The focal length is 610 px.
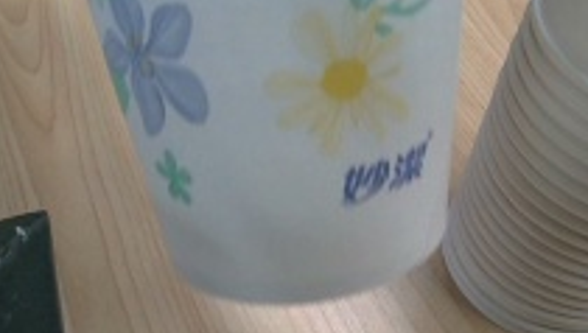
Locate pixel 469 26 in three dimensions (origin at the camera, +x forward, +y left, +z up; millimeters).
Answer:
(306, -87, 69)

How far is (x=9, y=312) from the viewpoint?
2.95 inches

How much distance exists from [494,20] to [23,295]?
0.283m

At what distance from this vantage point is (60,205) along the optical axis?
0.229 m

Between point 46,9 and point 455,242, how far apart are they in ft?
0.761

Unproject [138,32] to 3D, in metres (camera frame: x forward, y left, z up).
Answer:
(0.088, 0.022, 0.019)

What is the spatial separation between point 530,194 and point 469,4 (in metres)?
0.187

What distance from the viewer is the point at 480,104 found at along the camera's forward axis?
0.886 ft

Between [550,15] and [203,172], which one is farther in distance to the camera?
[550,15]

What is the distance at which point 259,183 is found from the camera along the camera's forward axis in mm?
95

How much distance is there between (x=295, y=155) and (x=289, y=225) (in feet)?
0.042

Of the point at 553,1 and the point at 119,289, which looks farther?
the point at 119,289

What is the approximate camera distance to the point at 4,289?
74 millimetres

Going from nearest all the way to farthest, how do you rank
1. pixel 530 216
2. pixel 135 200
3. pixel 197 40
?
pixel 197 40
pixel 530 216
pixel 135 200

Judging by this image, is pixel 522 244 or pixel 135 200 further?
pixel 135 200

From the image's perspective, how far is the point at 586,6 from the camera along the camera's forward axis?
0.421 ft

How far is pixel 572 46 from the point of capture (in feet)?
0.436

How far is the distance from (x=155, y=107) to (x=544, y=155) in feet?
0.324

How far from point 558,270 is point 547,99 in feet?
0.171

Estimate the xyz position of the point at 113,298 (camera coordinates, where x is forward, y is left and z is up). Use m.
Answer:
(0.204, 0.061, -0.045)

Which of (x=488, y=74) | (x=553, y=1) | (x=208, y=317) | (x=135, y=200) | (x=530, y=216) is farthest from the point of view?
(x=488, y=74)

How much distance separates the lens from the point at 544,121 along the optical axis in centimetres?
14.5

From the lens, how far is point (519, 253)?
172 mm
